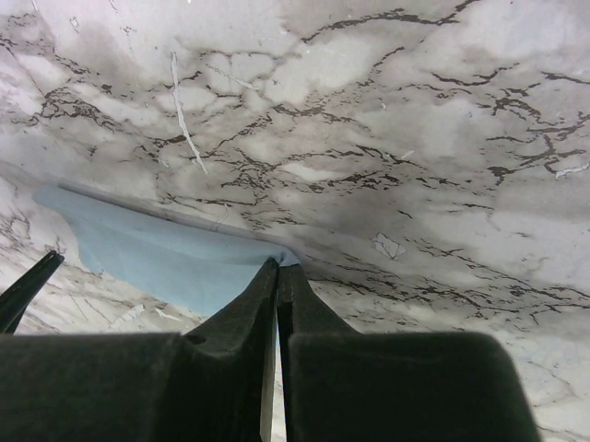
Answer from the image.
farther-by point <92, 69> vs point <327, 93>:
28 mm
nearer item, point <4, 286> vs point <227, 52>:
point <227, 52>
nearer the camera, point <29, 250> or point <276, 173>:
point <276, 173>
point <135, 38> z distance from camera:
115 mm
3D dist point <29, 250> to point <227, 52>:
227 mm
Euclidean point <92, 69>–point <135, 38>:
27 mm
